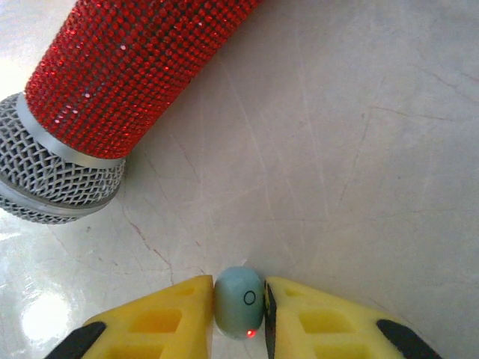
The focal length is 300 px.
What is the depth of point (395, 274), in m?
0.076
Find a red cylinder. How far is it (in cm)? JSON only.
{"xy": [122, 57], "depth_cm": 7.9}
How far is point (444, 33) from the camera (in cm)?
7.1
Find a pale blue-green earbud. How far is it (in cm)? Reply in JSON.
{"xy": [238, 286], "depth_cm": 8.8}
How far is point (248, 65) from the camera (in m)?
0.100
